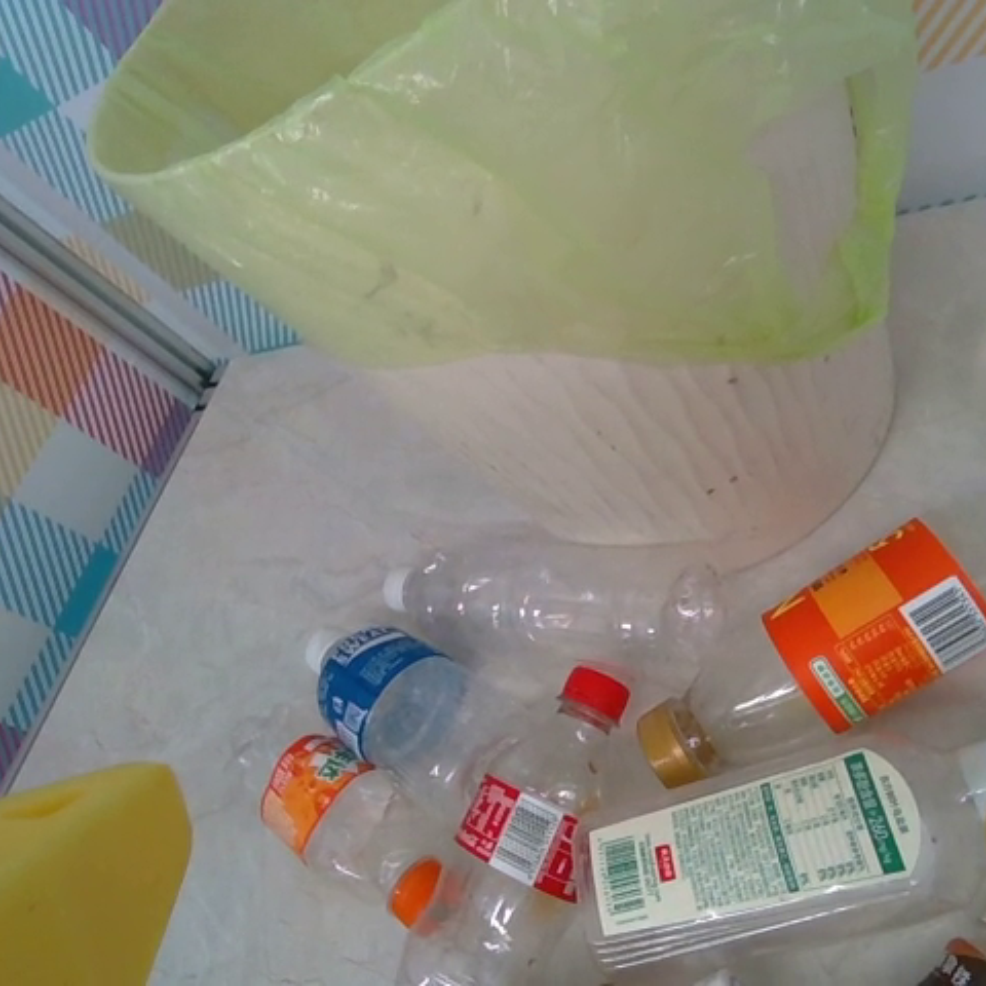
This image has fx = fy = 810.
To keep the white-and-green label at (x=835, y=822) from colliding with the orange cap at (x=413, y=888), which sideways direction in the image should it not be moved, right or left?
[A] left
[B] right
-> A
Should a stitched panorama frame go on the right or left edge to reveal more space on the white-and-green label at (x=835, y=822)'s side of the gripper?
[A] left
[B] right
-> B
